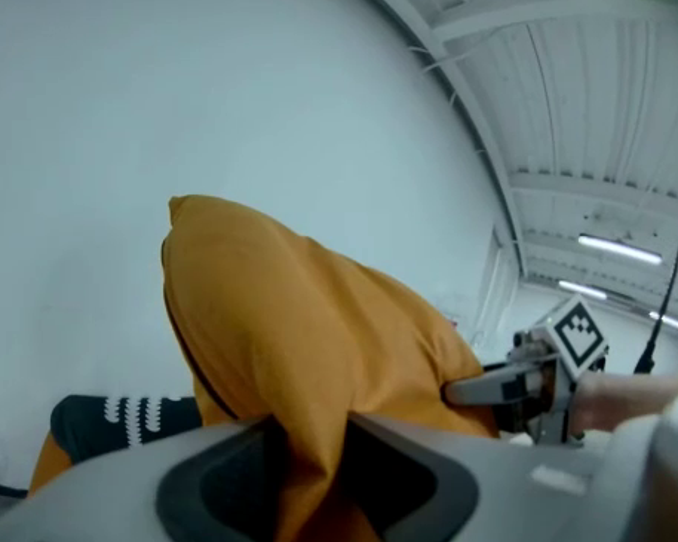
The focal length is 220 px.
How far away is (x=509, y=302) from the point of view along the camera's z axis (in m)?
3.691

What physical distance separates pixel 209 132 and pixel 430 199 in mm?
1442

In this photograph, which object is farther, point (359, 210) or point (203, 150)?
point (359, 210)

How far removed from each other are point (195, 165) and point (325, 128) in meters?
0.594

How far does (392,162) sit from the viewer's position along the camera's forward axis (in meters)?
1.272

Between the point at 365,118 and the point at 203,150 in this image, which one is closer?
the point at 203,150

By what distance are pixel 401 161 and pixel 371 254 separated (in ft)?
2.028

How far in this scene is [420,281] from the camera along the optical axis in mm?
1640

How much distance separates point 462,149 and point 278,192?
188.1 cm

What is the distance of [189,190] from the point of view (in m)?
0.627

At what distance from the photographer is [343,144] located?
3.363 ft

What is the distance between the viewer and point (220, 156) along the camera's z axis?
680mm

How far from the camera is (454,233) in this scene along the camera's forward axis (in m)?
1.913

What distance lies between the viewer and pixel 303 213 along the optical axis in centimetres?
93.5

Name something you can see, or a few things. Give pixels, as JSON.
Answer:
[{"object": "orange fabric", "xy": [313, 478]}]

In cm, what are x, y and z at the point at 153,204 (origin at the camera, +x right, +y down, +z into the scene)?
(-56.6, -23.2, 55.5)

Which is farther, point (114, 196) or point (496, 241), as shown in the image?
point (496, 241)

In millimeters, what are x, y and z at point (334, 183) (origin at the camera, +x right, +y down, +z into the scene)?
(-15, -405, 1020)
